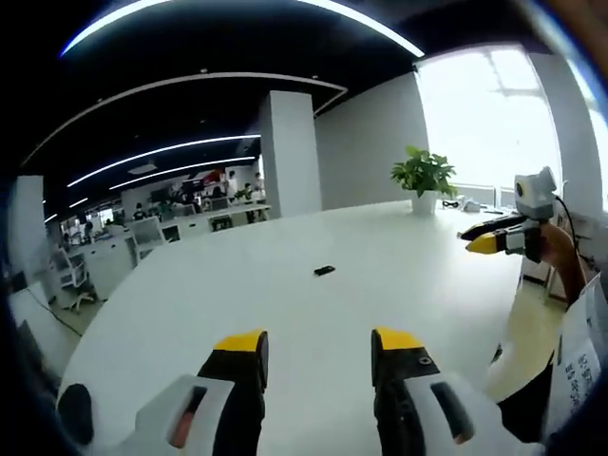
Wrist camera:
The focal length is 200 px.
[request] How much greater is the camera distance to the potted plant located at x=426, y=176 than to the white table located at x=285, y=313? [metres] Number only.
[reply] 0.552
[request] How much greater is the camera distance to point x=171, y=152 than to point x=295, y=306? [metres] Number only.
[reply] 3.542
[request] How much greater is the camera distance to point x=250, y=132 than to the small black buckle located at x=325, y=271? [metres] Number only.
[reply] 3.786
[request] How much greater is the camera distance to point x=443, y=115 than to point x=170, y=292? [metres] Number only.
[reply] 1.306
[request] How far away does point x=408, y=199 sit from the point where this was shot? [metres] Number only.
[reply] 2.453
